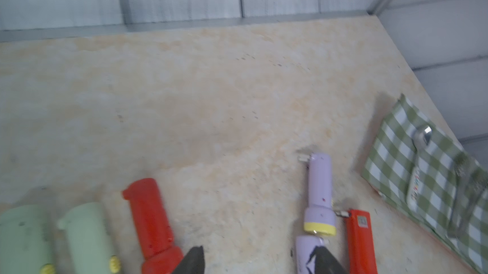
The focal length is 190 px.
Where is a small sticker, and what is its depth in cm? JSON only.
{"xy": [363, 220], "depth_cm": 29.5}
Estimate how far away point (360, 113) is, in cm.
40.7
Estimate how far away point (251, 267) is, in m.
0.26
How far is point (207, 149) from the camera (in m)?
0.30
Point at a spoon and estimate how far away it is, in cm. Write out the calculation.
Location: (423, 133)
Edges: (407, 205), (424, 125)
Span in the image = sqrt((424 - 407)**2 + (205 - 125)**2) = 82 px
Physical span ~ 16.8 cm
Depth = focal length * physical span / span in the image = 190 * 16.8 / 82 = 38.9 cm
